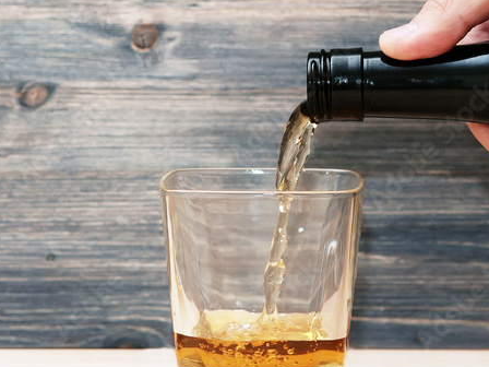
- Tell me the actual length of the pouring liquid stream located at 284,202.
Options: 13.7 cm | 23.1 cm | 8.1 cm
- 8.1 cm
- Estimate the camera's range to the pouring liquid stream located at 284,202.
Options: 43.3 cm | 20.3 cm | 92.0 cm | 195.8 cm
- 43.3 cm
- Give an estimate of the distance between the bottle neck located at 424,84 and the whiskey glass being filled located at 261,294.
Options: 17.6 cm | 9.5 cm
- 9.5 cm
